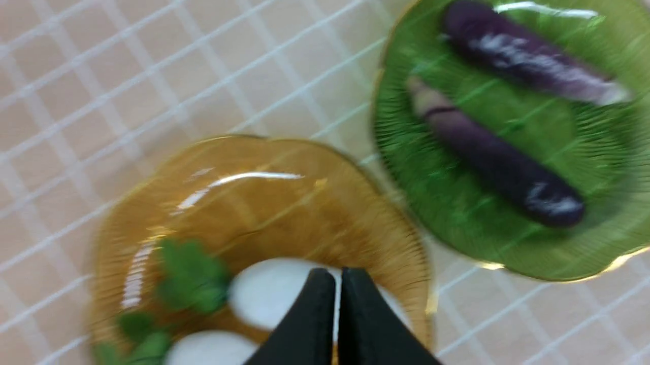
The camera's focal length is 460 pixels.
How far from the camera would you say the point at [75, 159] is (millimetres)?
370
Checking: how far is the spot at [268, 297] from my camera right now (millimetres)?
305
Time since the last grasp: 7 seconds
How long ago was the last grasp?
The last grasp was 7 seconds ago.
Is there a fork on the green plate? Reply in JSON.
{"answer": "no"}
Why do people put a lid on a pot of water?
To make it boil faster
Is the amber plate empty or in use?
In use, holding several items
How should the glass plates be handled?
Hold them gently and keep them level, since glass can chip or break.
